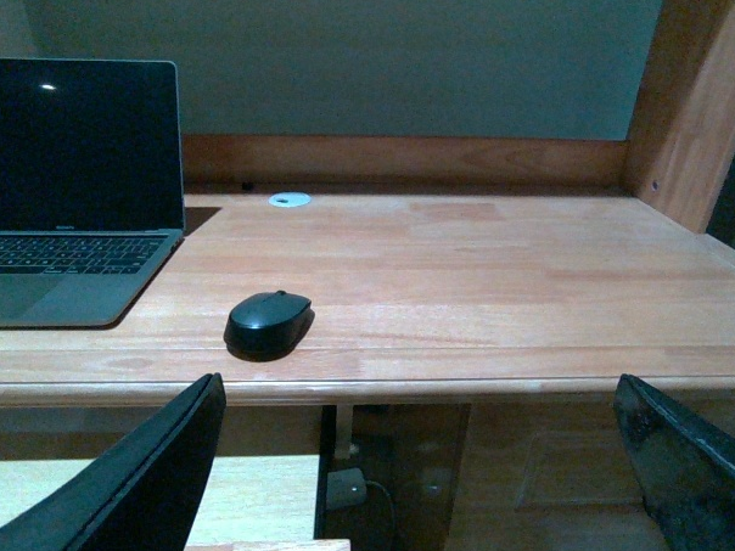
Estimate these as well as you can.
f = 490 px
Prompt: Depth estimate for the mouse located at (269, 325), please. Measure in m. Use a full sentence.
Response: The image puts the mouse located at (269, 325) at a depth of 0.370 metres.

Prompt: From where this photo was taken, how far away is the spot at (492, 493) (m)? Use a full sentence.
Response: The camera sees the spot at (492, 493) at a depth of 0.430 metres.

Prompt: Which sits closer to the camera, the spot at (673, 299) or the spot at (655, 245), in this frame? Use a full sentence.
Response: Of the spot at (673, 299) and the spot at (655, 245), the lower depth value goes to the spot at (673, 299).

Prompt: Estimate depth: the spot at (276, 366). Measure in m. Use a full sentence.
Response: Relative to the camera, the spot at (276, 366) sits at a depth of 0.368 metres.

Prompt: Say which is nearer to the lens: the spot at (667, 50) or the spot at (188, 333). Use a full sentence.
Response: Between the spot at (667, 50) and the spot at (188, 333), the one that comes first in depth is the spot at (188, 333).

